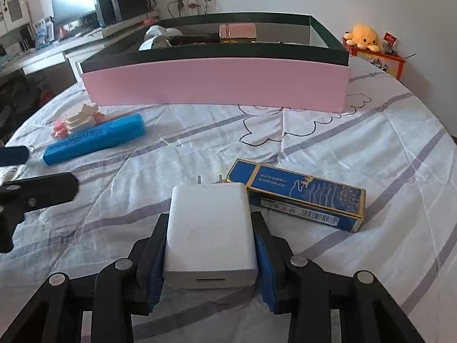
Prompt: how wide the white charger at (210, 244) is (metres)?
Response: 0.037m

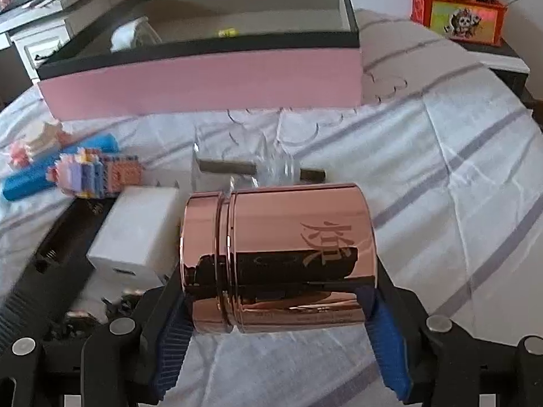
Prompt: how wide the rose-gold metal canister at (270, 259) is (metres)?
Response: 0.052m

